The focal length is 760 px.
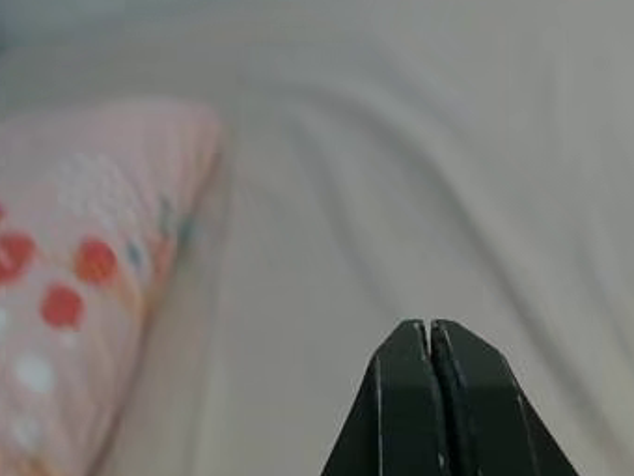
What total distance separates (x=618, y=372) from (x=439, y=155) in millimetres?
237

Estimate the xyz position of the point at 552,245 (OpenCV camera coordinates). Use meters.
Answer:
(0.159, 0.005, 0.498)

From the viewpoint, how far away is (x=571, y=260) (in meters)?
0.485

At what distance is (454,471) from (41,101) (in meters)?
0.822

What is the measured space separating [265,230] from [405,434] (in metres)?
0.515

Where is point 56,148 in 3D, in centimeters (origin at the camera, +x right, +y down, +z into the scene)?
(-19.4, -6.6, 57.2)

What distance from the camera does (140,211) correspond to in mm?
555

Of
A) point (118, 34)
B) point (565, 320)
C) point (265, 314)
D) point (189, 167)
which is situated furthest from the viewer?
point (118, 34)

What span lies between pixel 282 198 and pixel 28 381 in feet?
0.816

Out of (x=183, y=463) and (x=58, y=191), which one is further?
(x=58, y=191)

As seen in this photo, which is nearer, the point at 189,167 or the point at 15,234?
the point at 15,234

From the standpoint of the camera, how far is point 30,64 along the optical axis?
886mm

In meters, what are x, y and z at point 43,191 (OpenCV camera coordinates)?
(-0.190, -0.032, 0.534)

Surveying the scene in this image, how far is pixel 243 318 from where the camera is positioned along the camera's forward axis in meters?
0.532

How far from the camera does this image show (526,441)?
0.077m

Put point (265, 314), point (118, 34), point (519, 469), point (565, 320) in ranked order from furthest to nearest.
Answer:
point (118, 34) → point (265, 314) → point (565, 320) → point (519, 469)

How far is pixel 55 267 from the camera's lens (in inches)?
19.31

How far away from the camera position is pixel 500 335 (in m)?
0.460

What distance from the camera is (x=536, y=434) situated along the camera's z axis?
0.078m

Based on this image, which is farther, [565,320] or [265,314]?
[265,314]

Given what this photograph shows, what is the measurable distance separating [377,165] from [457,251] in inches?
4.78

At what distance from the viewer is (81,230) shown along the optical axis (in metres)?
0.517

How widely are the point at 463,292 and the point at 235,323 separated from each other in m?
0.160
